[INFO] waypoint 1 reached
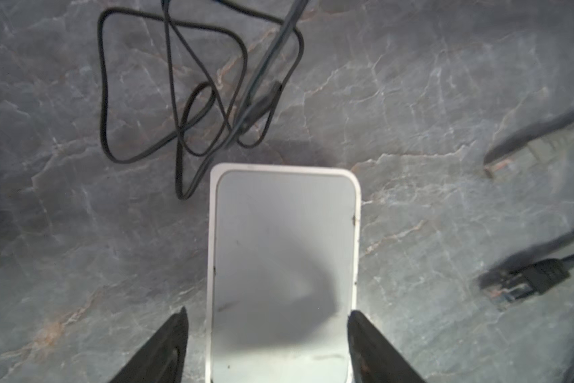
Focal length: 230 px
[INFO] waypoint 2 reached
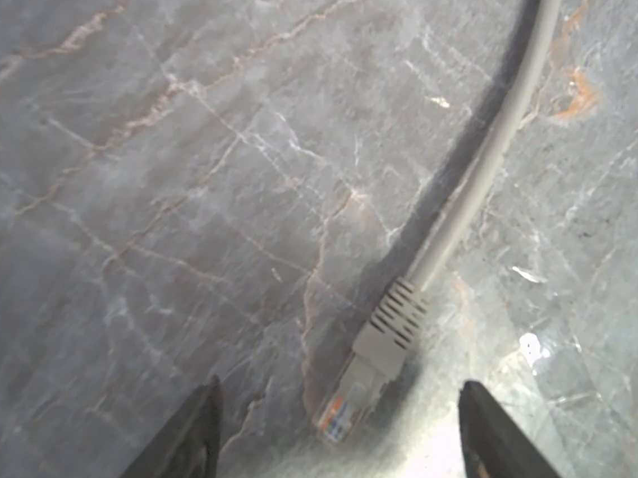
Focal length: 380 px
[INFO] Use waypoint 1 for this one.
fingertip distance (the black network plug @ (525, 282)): 0.16 m
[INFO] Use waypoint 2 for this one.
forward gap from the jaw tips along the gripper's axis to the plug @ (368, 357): 0.01 m
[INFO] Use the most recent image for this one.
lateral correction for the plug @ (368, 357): right
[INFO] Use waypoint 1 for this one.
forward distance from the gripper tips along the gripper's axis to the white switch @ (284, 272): 0.02 m
